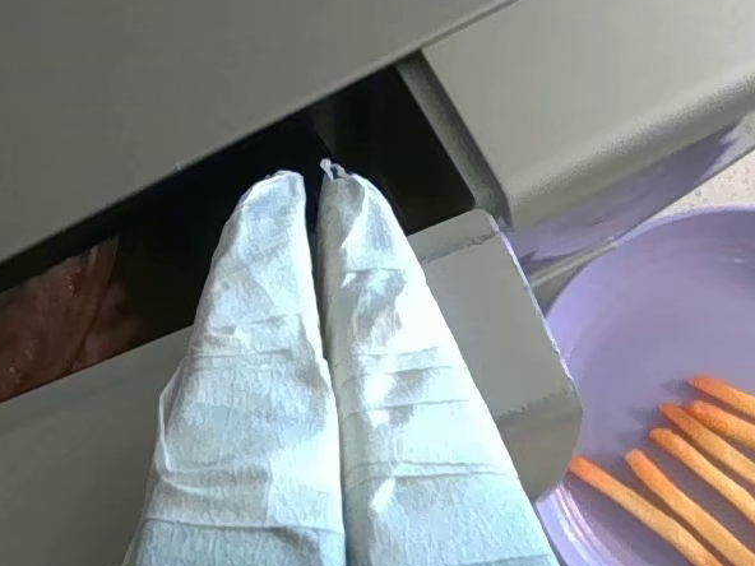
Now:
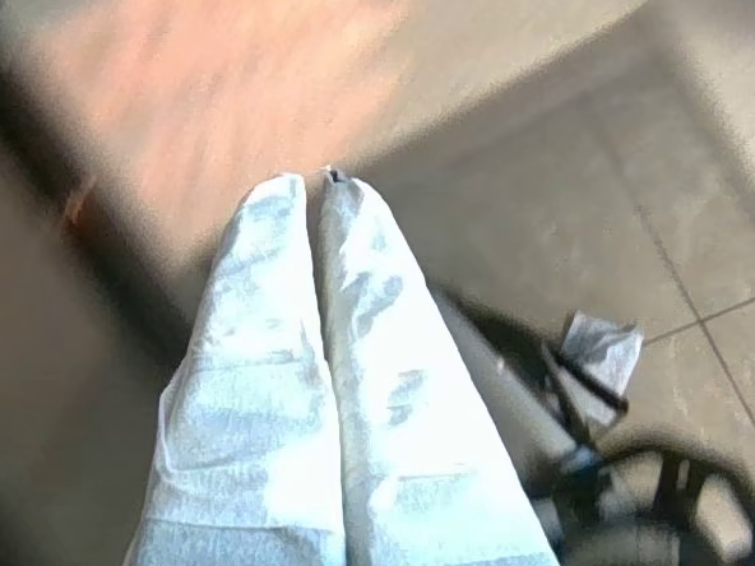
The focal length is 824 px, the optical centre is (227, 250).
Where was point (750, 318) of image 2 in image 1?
out of view
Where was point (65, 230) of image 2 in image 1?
out of view
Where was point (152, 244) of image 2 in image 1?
out of view
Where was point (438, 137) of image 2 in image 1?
out of view
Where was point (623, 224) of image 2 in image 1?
out of view
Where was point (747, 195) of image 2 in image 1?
out of view
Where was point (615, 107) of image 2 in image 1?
out of view
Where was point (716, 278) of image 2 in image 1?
out of view
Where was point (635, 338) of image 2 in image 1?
out of view
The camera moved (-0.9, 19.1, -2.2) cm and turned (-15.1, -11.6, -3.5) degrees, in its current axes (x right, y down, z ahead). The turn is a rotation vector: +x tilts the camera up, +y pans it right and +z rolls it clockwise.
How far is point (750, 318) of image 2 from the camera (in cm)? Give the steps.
Same point in image 1: out of view, so can't triangulate
Depth by eye ~ 38.7 cm
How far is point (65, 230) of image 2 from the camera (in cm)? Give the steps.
Same point in image 1: out of view, so can't triangulate
Depth by eye ~ 48.6 cm
